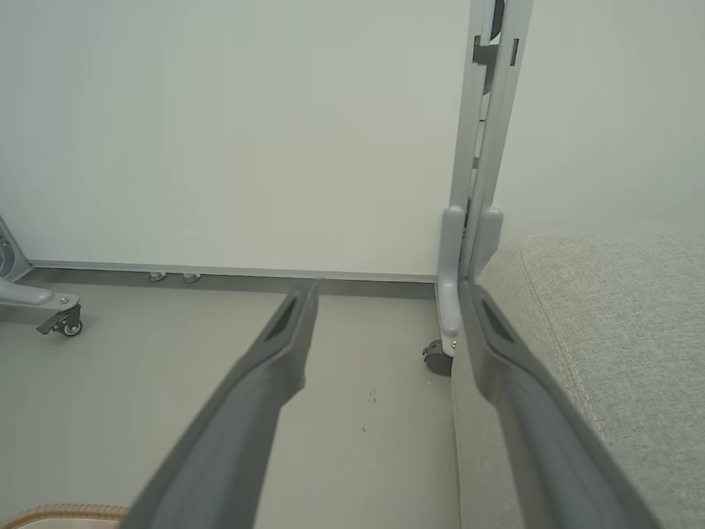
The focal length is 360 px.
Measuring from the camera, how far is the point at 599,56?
0.485 meters

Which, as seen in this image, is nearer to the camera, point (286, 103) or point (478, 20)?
point (478, 20)

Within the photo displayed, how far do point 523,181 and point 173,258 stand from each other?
71.1cm

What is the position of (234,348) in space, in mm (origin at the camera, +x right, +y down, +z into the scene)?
(-223, 160, 699)

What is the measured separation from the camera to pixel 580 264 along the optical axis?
0.299 metres

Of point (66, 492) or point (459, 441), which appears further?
point (66, 492)

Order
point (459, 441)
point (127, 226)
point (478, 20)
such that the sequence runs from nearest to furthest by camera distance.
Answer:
point (459, 441), point (478, 20), point (127, 226)

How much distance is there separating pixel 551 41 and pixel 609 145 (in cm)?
19.0

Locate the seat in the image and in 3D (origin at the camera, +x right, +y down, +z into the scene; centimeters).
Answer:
[675, 331], at (21.1, 4.4, 21.8)

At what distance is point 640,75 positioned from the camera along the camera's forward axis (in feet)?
1.604

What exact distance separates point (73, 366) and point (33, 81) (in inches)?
19.80

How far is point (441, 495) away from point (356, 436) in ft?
0.464

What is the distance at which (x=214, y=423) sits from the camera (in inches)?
2.62

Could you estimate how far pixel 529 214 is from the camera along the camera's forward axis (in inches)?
24.86

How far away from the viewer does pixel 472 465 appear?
0.311 meters

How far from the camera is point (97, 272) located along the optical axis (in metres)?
0.929

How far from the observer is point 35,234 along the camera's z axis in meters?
0.797

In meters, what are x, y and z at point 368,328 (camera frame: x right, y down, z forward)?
(0.032, 0.129, 0.721)
